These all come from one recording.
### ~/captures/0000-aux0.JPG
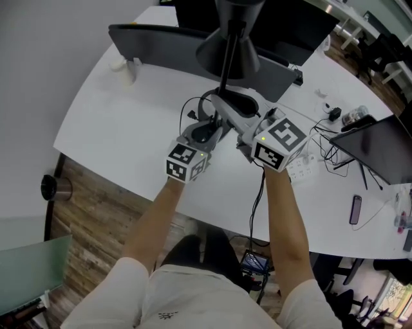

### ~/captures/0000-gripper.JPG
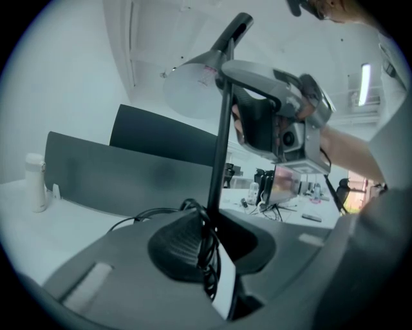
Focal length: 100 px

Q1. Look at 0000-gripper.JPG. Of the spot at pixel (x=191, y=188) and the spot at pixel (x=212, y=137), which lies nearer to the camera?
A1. The spot at pixel (x=191, y=188).

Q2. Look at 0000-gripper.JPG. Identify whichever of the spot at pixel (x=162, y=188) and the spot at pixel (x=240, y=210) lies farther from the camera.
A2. The spot at pixel (x=240, y=210).

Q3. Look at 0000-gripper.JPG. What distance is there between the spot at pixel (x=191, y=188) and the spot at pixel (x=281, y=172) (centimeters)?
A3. 50.5 cm.

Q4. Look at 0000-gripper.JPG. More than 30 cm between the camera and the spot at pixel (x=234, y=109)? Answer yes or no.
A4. No.

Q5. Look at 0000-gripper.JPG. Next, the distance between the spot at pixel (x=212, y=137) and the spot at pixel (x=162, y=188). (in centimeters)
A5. 43.9 cm.

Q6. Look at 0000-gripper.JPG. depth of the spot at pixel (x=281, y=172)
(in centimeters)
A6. 47.8 cm.

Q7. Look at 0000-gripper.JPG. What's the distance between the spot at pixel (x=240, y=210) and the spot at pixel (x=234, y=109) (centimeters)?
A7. 64.6 cm.

